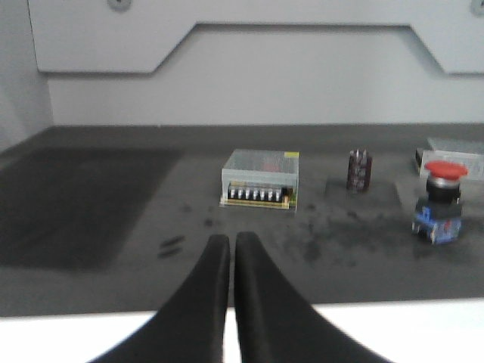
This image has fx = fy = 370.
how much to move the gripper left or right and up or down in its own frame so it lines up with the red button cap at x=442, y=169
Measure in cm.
Move the gripper 21.3 centimeters right and 7.1 centimeters down.

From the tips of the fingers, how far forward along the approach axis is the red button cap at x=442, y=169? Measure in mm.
244 millimeters from the fingertips.

